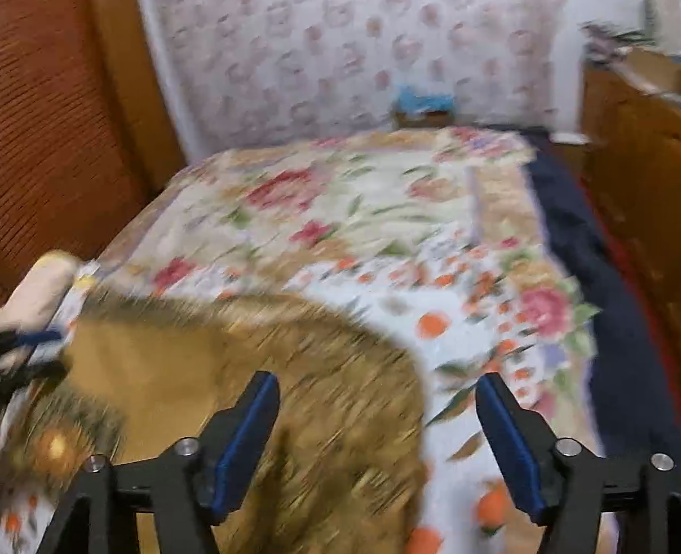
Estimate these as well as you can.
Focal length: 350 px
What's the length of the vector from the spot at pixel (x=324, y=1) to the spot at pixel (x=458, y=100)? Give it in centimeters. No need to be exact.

Approx. 90 centimeters

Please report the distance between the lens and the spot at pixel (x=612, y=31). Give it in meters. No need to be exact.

Approx. 0.97 meters

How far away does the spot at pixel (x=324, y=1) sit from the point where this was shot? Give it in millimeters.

Approx. 1406 millimeters

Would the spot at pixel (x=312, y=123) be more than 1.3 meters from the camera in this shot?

Yes

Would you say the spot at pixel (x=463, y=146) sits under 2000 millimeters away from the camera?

Yes

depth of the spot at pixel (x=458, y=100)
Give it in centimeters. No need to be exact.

Approx. 164 centimeters

